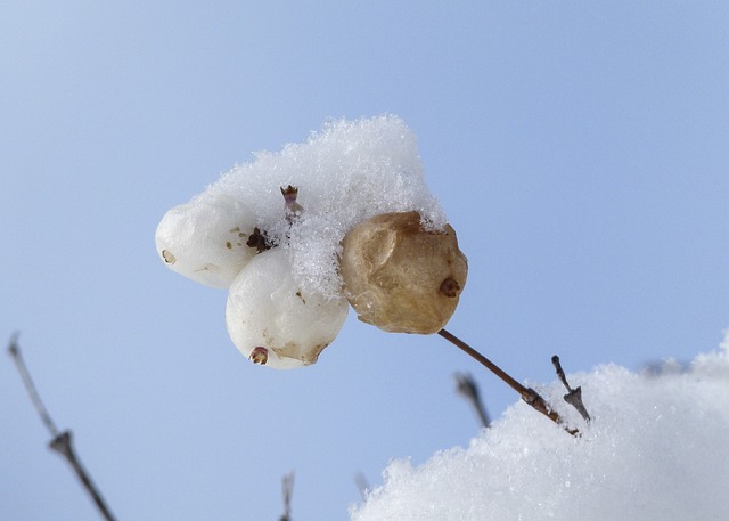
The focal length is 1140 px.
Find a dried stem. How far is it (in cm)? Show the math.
Pixel: (509, 382)
Opposite edges: (441, 330), (578, 433)
Apparent size = √((578 − 441)² + (433 − 330)²) = 171 px
Physical size ≈ 1.7 cm
Distance = focal length × physical size ÷ apparent size = 1140 × 1.7 ÷ 171 = 11.3 cm
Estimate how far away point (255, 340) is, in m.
0.11
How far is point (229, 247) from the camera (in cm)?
11.6
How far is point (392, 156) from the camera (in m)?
0.12
